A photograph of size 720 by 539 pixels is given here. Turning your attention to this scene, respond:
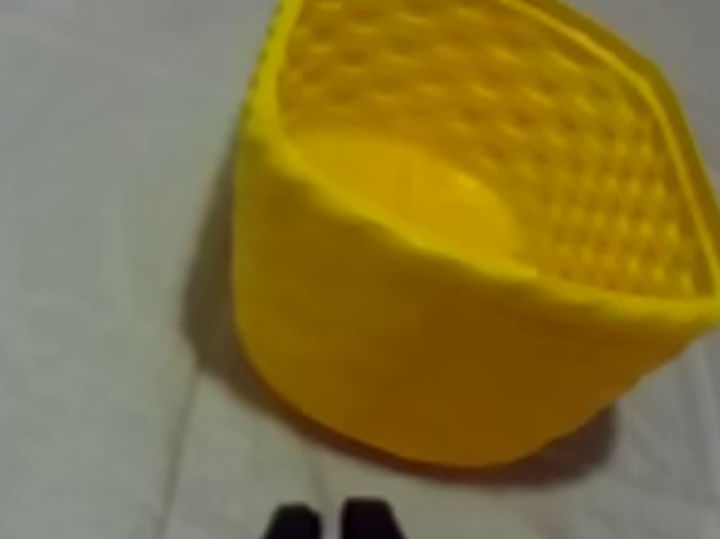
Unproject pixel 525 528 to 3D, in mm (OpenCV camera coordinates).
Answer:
(62, 96, 340)

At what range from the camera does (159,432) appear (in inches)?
12.54

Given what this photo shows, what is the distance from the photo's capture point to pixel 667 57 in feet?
2.123

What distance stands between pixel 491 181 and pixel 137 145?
6.66 inches

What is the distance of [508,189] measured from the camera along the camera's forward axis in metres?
0.452

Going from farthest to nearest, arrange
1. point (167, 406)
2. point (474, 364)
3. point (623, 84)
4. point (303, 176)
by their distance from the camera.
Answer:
point (623, 84) > point (167, 406) > point (474, 364) > point (303, 176)

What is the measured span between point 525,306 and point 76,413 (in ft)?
0.510

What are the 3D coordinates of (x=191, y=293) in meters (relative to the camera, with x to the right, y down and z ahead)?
(-0.066, 0.009, 0.371)

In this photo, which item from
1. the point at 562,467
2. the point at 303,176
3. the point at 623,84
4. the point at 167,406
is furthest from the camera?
the point at 623,84

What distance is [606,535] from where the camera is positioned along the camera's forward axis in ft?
1.146

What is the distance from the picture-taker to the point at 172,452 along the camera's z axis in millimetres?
314

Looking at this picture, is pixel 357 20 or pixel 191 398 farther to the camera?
pixel 357 20

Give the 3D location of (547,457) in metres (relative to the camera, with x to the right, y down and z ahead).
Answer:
(0.075, 0.075, 0.371)

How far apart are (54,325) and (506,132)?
234 mm

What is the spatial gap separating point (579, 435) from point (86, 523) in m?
0.205

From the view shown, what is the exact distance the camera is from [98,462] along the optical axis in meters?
0.301

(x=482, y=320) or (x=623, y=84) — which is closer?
(x=482, y=320)

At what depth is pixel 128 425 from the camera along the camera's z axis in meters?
0.317

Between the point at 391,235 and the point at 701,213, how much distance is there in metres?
0.147

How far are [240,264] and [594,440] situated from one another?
171mm

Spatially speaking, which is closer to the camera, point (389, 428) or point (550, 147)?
point (389, 428)

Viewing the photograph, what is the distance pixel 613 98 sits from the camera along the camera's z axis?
1.379 ft

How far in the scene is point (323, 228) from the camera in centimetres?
27.1
